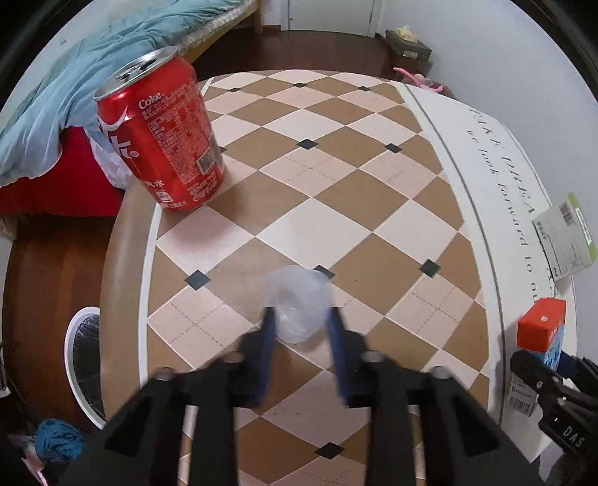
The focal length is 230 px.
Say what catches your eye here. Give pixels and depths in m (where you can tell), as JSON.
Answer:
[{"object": "blue blanket", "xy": [75, 82]}, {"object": "table", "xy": [336, 224], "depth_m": 0.160}]

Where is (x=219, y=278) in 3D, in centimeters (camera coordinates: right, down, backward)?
(-5.4, 1.6, -14.4)

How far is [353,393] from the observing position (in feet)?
0.216

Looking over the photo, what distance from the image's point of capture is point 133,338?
12.5cm

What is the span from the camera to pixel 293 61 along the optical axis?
106.0cm

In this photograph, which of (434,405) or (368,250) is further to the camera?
(368,250)

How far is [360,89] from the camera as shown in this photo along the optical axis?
0.231 metres

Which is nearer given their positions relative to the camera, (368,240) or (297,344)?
(297,344)

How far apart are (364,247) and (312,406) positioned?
0.111 metres

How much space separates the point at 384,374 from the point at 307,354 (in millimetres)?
69

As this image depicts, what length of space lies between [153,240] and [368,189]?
175 millimetres

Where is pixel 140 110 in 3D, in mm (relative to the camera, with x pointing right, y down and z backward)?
(-77, -69, -73)

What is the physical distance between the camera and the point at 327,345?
0.131 metres

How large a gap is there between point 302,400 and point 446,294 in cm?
12.4

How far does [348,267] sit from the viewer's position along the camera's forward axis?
0.490 feet

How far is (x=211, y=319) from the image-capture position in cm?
13.4

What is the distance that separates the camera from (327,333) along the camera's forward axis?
0.439 ft

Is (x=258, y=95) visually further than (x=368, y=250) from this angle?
Yes
